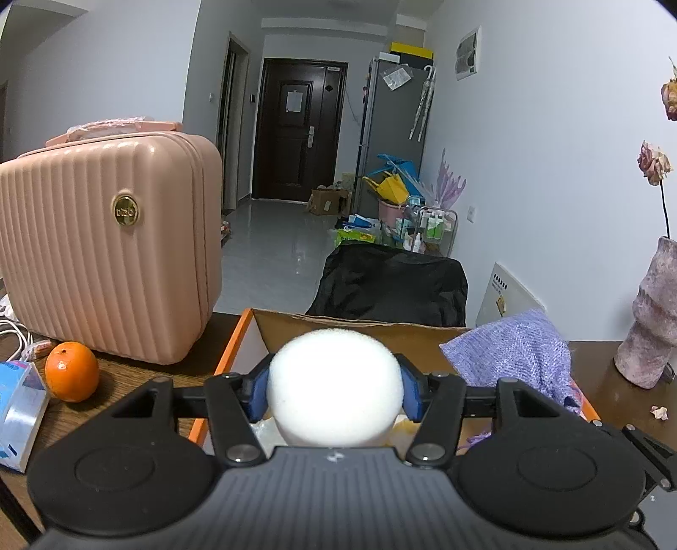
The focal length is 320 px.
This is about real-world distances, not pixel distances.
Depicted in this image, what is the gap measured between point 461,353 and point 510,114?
1441 millimetres

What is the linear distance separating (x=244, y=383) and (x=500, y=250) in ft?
4.619

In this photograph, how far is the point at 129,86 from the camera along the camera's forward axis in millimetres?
1795

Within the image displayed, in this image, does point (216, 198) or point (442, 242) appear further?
point (442, 242)

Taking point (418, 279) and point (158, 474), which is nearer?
point (158, 474)

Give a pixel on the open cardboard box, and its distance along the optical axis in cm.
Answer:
(289, 328), 31.8 cm

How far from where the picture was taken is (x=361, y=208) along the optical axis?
287.3cm

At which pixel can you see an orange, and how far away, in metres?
(72, 371), 0.211 metres

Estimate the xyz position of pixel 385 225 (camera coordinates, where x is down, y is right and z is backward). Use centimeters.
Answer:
(-46.9, 38.9, -251.4)

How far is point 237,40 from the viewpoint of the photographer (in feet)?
8.285

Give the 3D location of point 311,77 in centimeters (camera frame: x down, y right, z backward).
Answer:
(-286.0, -36.0, -372.7)

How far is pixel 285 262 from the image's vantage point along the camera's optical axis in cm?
260.6

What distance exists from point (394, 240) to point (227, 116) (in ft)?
8.022

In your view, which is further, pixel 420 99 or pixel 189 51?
pixel 420 99

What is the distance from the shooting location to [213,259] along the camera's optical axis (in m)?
0.345

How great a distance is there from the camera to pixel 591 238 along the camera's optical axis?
2.333 feet

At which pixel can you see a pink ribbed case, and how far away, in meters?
(110,250), 0.227 meters

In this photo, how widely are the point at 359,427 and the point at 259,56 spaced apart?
4.674 metres

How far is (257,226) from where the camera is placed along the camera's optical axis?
3.358 metres

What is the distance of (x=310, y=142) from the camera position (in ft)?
13.606
